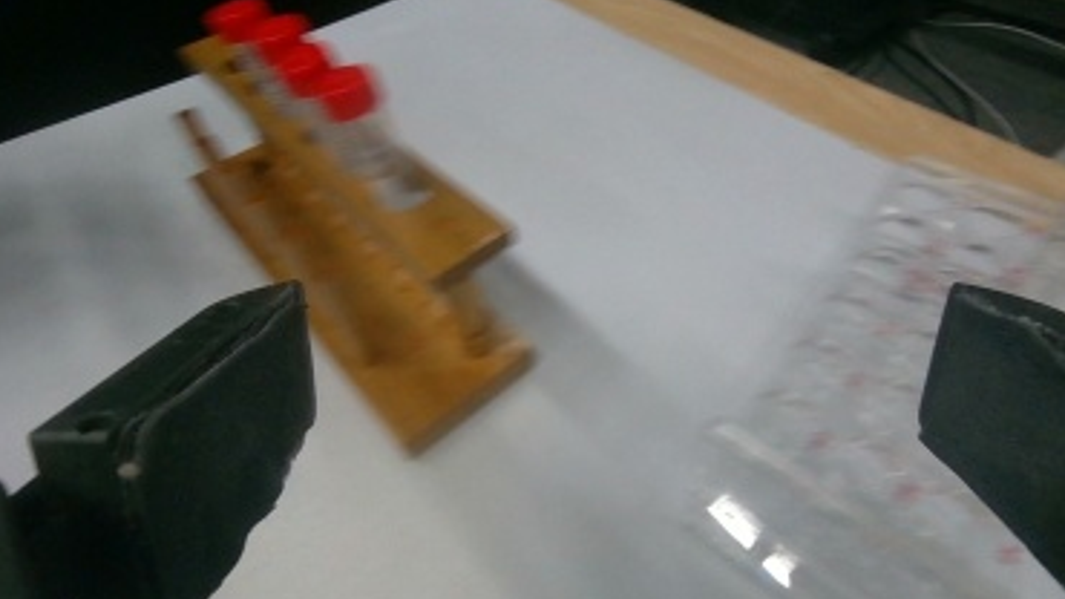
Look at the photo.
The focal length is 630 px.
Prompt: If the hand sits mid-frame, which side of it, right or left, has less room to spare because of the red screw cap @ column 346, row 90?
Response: left

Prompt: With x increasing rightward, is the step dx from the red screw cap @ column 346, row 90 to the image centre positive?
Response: yes

